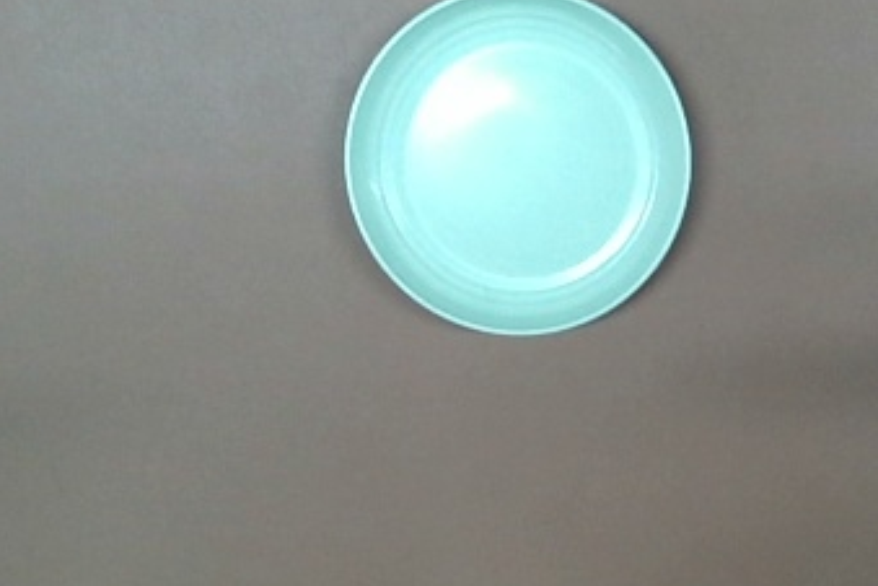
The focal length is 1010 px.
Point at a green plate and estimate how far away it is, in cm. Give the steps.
Pixel: (519, 164)
Edge pixels: (345, 160), (692, 160)
Size in the image = 692 − 345 = 347 px
Actual size ≈ 20.0 cm
Distance from the camera = focal length × actual size / size in the image = 1010 × 20.0 / 347 = 58.2 cm
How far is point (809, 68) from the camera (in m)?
0.59
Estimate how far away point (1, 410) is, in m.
0.64
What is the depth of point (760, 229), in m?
0.60
